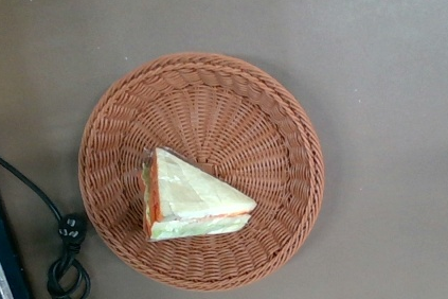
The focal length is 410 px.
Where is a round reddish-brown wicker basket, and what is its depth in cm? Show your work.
Pixel: (222, 95)
Edges: (78, 171), (323, 171)
Span in the image = 323 - 78 = 245 px
True span: about 29.1 cm
Distance from the camera = focal length * true span / span in the image = 410 * 29.1 / 245 = 48.7 cm
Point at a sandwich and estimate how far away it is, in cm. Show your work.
Pixel: (195, 199)
Edges: (144, 194), (242, 192)
Span in the image = sqrt((242 - 144)^2 + (194 - 192)^2) = 98 px
True span: about 11.9 cm
Distance from the camera = focal length * true span / span in the image = 410 * 11.9 / 98 = 49.8 cm
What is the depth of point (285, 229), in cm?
52.4
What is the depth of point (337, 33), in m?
0.49
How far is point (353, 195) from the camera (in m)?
0.54
